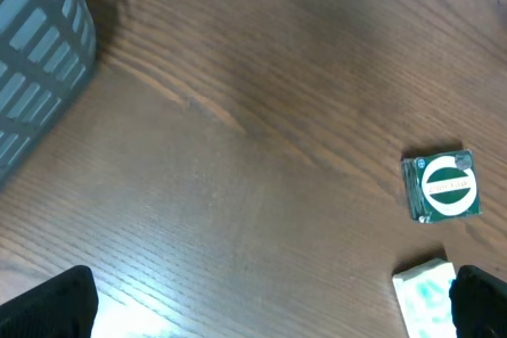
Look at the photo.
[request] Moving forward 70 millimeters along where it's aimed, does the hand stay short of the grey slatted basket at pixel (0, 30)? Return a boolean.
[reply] true
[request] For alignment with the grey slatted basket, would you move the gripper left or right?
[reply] left
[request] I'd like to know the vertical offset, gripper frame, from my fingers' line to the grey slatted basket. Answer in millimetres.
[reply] up 50 millimeters
